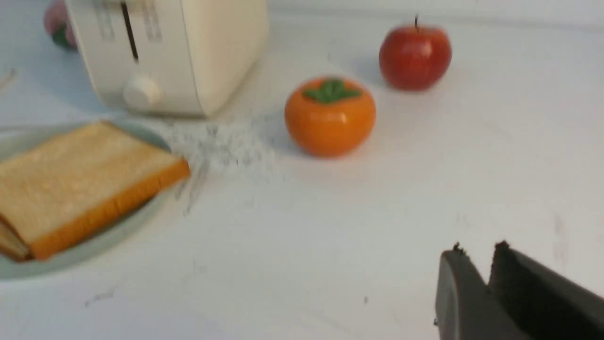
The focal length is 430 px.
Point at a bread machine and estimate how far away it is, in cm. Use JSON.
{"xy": [171, 51], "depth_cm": 38.5}
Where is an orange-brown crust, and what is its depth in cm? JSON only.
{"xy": [68, 235], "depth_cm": 28.7}
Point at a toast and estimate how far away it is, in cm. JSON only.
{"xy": [74, 183], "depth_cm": 31.4}
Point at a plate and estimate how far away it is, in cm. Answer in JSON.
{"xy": [15, 144], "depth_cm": 42.3}
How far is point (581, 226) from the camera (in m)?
0.315
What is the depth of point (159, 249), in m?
0.306
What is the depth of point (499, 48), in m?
0.603
